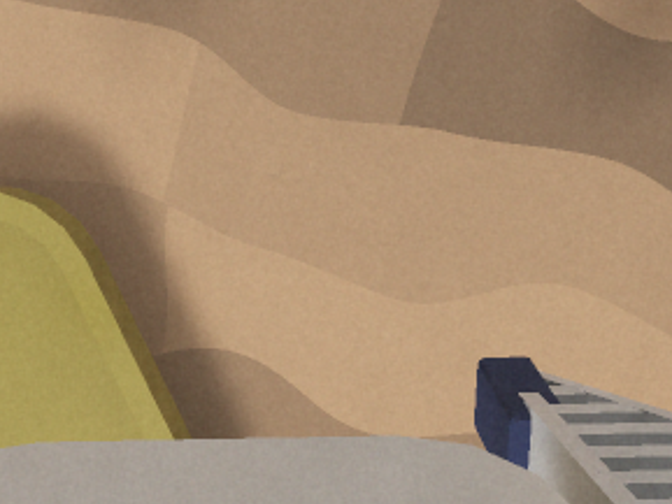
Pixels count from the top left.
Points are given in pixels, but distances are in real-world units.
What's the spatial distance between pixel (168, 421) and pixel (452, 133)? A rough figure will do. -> 7 cm
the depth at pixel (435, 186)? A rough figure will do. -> 20 cm
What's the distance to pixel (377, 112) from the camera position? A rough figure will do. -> 19 cm
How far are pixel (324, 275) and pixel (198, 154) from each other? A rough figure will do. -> 3 cm
